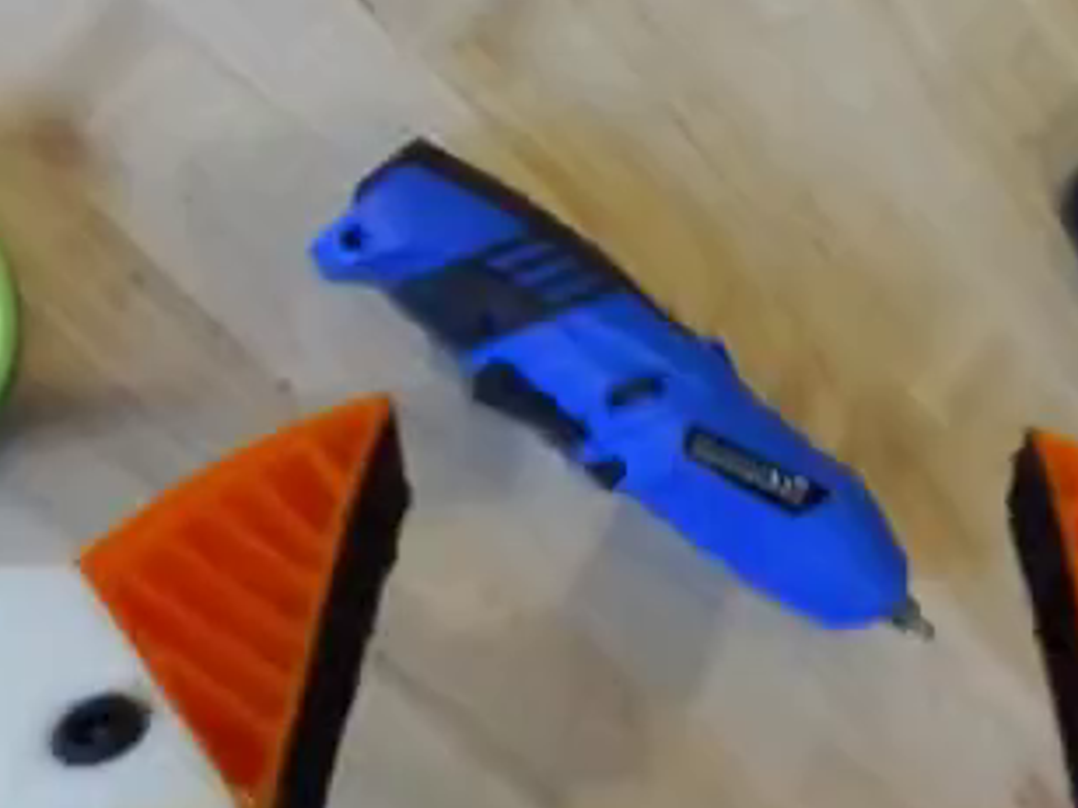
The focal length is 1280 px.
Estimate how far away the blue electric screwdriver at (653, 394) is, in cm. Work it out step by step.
Actual size ≈ 4.8 cm
Edge pixels: (592, 474), (697, 339)
Size in the image = √((697 − 592)² + (474 − 339)²) = 171 px
Depth = focal length × actual size / size in the image = 1280 × 4.8 / 171 = 35.9 cm
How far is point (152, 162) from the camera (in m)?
0.323
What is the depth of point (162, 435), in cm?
32.6
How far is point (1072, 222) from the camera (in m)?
0.466
